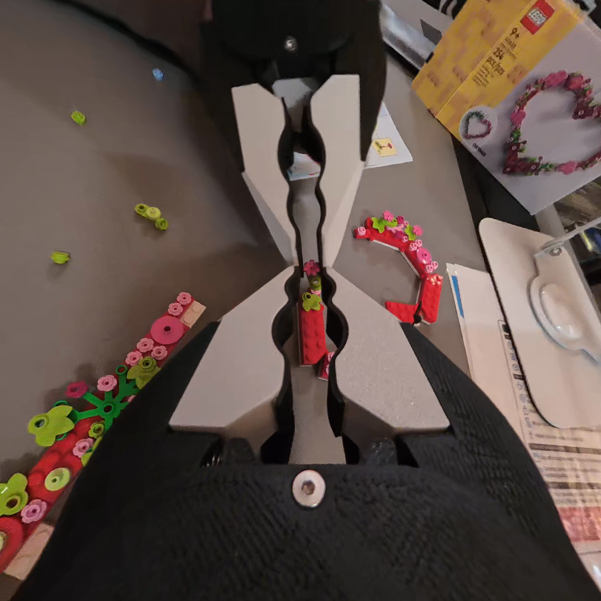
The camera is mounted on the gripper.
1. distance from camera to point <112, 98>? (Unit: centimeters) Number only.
21
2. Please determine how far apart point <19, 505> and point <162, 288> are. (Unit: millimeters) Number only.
108
